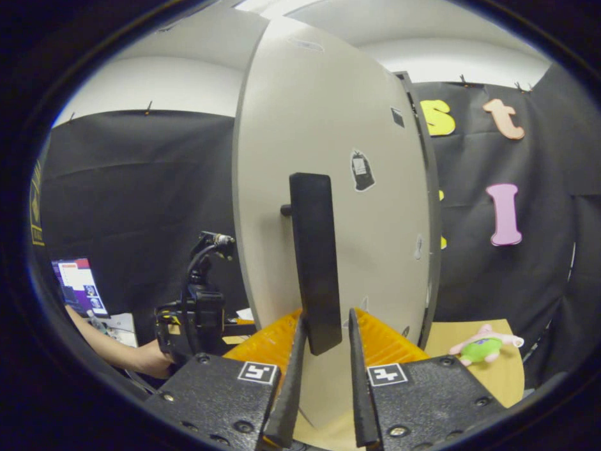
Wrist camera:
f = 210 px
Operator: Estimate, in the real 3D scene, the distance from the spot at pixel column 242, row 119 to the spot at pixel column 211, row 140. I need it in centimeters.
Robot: Estimated: 112.0 centimeters.
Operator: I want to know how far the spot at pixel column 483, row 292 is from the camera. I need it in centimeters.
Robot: Estimated at 38.7 centimeters.
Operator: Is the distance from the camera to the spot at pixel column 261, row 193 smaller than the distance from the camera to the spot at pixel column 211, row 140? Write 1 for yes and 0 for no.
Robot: 1
